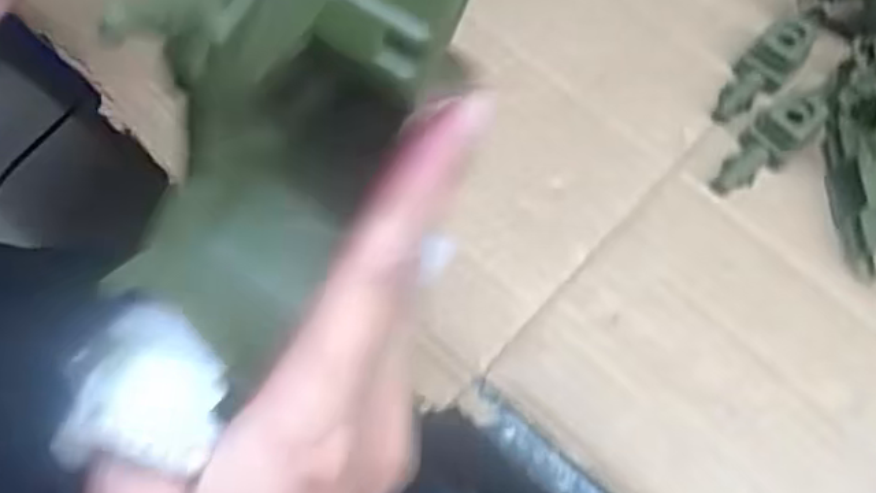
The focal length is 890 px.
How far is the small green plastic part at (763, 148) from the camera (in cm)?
34.9
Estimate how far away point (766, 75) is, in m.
0.354
